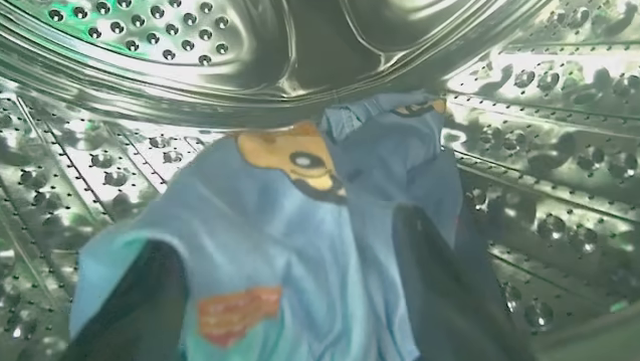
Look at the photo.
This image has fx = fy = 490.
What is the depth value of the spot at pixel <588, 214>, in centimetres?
25.0 cm
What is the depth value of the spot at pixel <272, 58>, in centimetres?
36.2 cm
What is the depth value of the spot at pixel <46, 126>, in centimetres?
32.2 cm
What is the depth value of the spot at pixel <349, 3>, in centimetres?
33.0 cm
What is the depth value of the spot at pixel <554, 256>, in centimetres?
25.3 cm
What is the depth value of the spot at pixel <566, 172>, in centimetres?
26.7 cm
